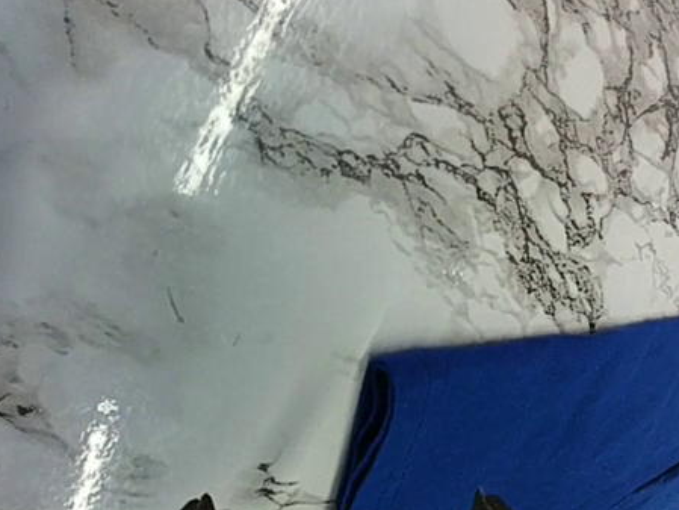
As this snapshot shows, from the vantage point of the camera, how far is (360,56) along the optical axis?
0.106 metres

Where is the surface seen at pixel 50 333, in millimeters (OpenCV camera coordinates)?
(-62, 17, 96)

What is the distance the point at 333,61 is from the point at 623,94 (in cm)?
10.6

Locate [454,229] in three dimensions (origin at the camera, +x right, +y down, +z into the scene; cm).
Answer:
(3.0, -0.7, 13.3)

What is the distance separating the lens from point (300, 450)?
135 mm

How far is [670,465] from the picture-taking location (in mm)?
270

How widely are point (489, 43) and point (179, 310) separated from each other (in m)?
0.099

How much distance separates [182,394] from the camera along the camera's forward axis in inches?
4.49

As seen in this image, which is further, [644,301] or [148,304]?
[644,301]

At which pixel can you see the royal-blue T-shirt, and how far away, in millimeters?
(602,433), 207 millimeters

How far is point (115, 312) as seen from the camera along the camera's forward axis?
0.101 meters

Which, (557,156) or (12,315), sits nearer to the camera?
(12,315)

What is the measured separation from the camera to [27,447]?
0.330 feet

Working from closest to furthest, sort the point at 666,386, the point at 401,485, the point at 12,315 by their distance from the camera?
the point at 12,315
the point at 401,485
the point at 666,386

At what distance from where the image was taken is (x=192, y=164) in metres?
0.099

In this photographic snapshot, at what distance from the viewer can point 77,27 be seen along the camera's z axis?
80 millimetres

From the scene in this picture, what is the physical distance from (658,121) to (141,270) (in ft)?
0.586

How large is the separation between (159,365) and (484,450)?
119 mm
